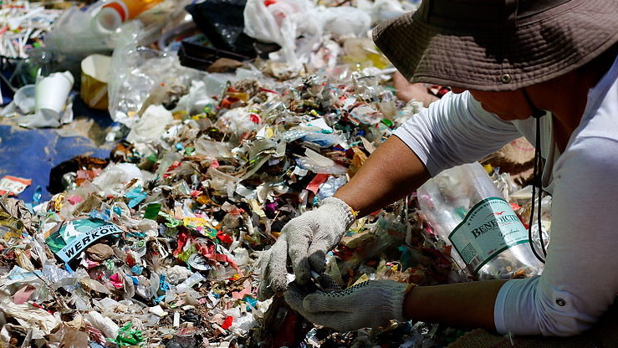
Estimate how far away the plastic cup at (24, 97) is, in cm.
438.3
